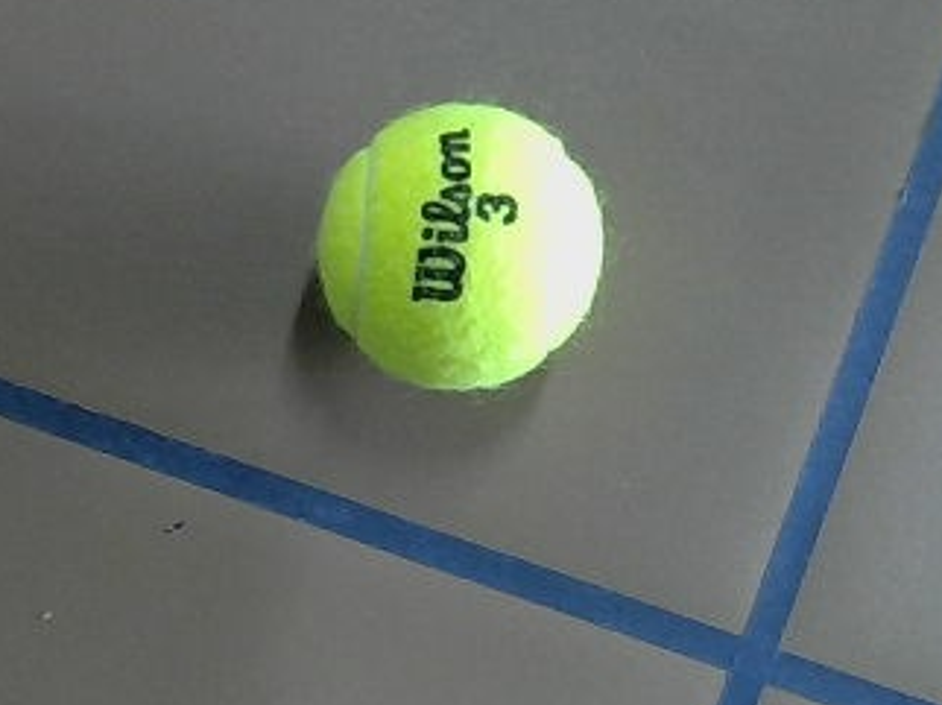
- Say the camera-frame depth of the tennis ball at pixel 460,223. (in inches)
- It's 11.8in away.
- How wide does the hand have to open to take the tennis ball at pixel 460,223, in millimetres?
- Probably around 63mm.
